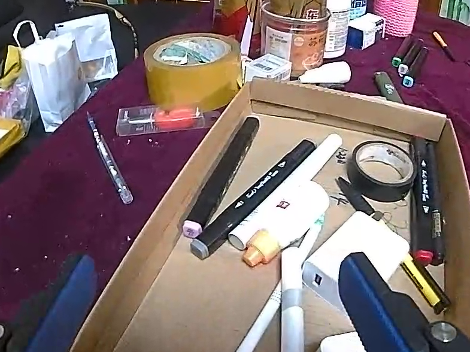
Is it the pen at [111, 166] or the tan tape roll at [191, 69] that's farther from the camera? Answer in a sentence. It would be the tan tape roll.
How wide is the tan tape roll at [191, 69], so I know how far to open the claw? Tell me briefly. 10.1 centimetres wide.
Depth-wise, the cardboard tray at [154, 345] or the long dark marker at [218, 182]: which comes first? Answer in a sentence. The nearer one is the cardboard tray.
